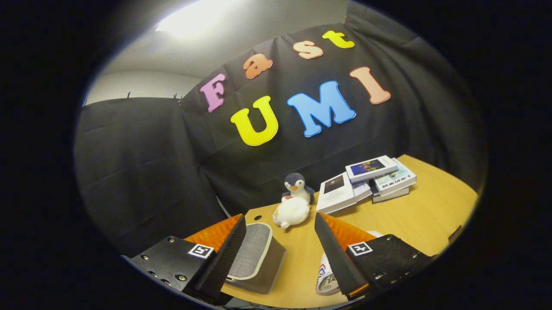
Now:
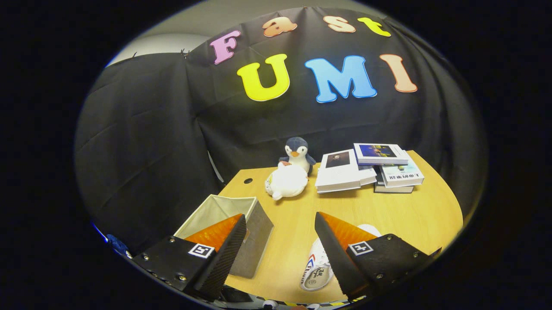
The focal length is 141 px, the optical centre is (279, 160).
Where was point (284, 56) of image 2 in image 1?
[268, 97]
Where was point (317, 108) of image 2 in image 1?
[306, 142]
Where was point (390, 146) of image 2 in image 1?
[379, 159]
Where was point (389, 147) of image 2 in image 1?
[378, 160]
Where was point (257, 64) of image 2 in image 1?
[246, 110]
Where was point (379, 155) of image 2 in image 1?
[369, 170]
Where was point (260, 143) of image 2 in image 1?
[263, 182]
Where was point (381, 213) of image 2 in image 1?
[382, 220]
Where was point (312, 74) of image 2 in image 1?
[295, 111]
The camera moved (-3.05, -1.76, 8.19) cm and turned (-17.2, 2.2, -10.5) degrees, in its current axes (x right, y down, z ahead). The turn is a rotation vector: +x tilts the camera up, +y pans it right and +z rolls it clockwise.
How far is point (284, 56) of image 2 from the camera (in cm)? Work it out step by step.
In image 1: (268, 97)
Lens distortion: too large to triangulate
Depth ≈ 59.5 cm
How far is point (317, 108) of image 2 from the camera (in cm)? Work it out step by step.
In image 1: (306, 142)
Lens distortion: too large to triangulate
Depth ≈ 72.2 cm
